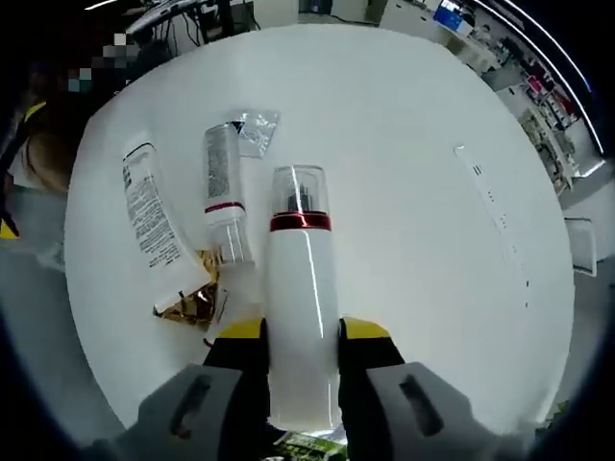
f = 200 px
Pixel (459, 218) — depth?
1. 8.6 centimetres
2. 16.9 centimetres
3. 6.1 centimetres
4. 12.1 centimetres

2. 16.9 centimetres

Say whether the white pump bottle at (302, 317) is located less than 6 centimetres from the camera that shot this.
1. No
2. Yes

1. No

Is the round white table at (412, 163) nearer to the point the photo was taken from than pixel (279, 217)?
1. Yes
2. No

2. No

Of pixel (141, 183) and pixel (272, 307), which lies nearer to the camera?
1. pixel (272, 307)
2. pixel (141, 183)

1. pixel (272, 307)

So how far away from us is pixel (312, 128) in this picture?
1. 9.4 centimetres
2. 18.5 centimetres
3. 2.4 centimetres
4. 4.8 centimetres

2. 18.5 centimetres

